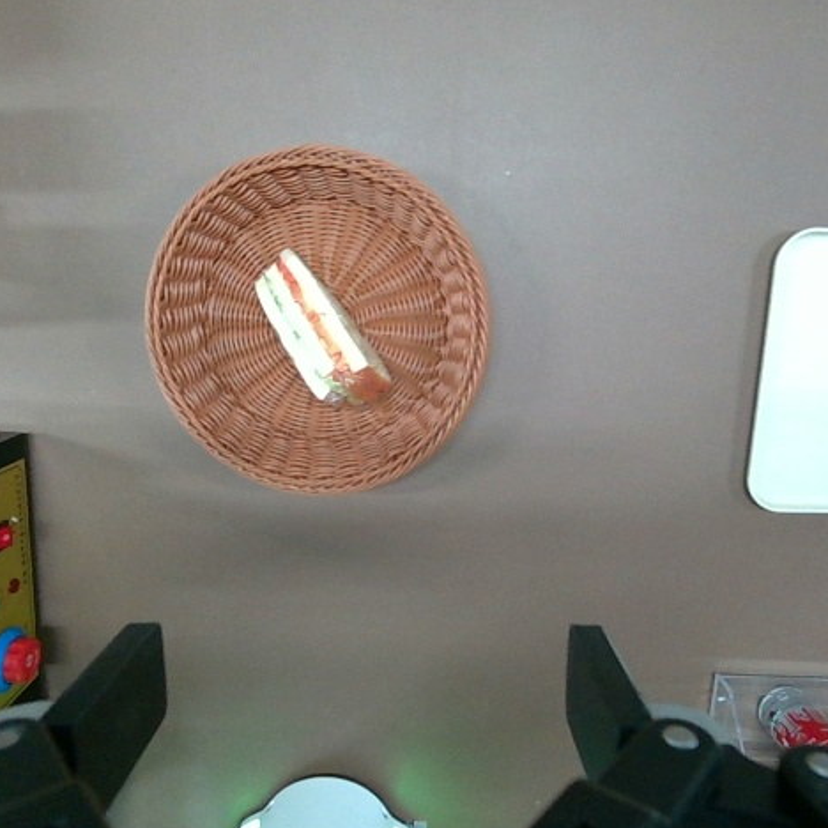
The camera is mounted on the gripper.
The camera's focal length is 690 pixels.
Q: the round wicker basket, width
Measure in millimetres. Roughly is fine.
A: 288 mm
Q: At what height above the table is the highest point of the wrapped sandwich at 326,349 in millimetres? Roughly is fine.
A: 130 mm
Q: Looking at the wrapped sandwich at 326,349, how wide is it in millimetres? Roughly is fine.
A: 54 mm
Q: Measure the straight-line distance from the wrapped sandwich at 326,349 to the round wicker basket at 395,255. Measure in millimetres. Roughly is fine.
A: 131 mm
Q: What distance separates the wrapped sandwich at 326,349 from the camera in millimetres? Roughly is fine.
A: 526 mm
